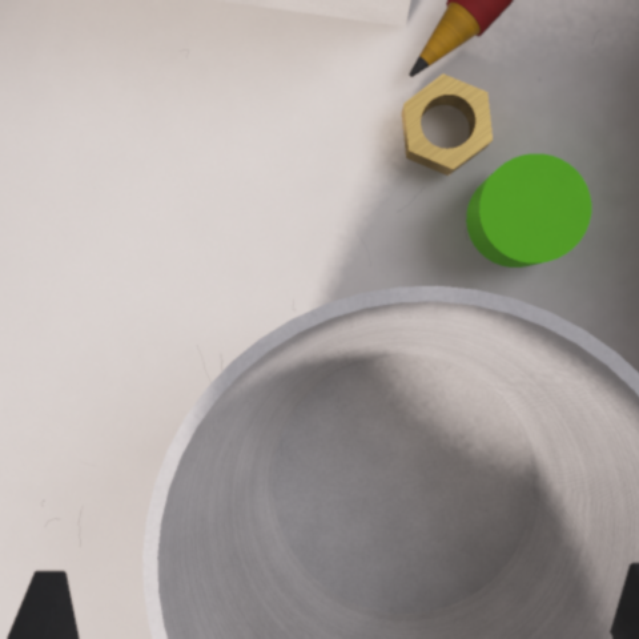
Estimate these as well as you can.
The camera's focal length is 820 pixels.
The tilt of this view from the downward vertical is 2°.
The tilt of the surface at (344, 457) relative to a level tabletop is 0°.
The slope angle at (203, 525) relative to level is 80°.
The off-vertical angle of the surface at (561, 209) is 90°.
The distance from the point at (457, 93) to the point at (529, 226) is 36 mm.
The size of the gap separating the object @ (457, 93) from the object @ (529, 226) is 6 mm.
